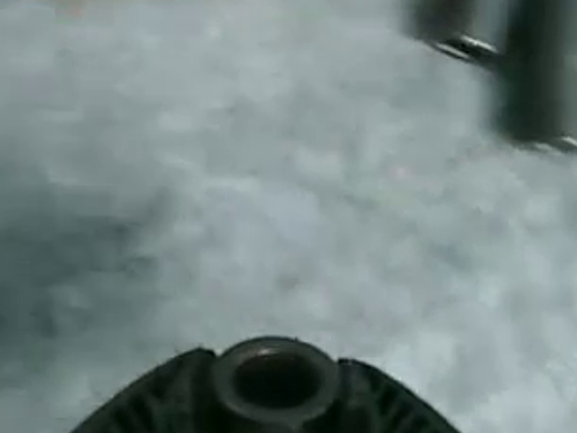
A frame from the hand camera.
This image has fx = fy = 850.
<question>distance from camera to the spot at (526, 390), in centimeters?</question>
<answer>Approximately 18.7 cm</answer>
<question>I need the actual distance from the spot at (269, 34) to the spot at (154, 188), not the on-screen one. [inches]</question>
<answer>Approximately 1.7 in</answer>
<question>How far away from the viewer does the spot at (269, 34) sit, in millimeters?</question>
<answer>Approximately 197 mm</answer>
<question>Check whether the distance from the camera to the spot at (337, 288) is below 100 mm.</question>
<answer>No</answer>
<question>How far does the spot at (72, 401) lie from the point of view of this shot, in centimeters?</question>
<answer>Approximately 19.6 cm</answer>
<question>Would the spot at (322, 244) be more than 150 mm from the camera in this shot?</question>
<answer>Yes</answer>
